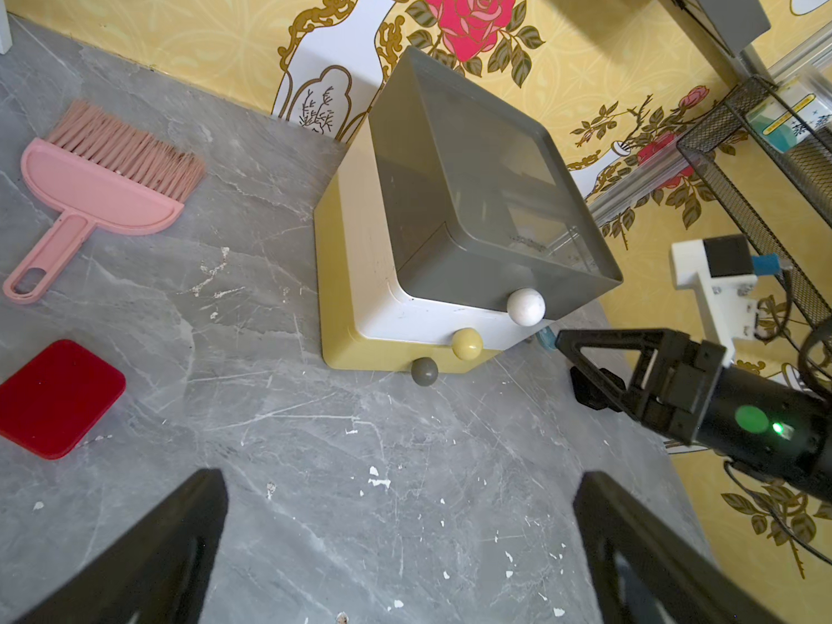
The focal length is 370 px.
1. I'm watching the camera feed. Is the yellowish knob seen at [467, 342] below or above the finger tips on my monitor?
In the picture, the yellowish knob seen at [467, 342] is above the finger tips.
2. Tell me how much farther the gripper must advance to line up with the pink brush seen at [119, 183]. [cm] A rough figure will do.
It's 28 centimetres.
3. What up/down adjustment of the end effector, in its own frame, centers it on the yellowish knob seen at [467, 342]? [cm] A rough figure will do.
Go 11 centimetres down.
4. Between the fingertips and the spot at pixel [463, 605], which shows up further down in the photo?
The spot at pixel [463, 605] is further down in the photo.
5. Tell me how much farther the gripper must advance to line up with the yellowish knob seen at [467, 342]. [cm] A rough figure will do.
It's 22 centimetres.
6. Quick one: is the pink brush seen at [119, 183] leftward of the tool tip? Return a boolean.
true
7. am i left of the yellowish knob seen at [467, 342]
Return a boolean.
true
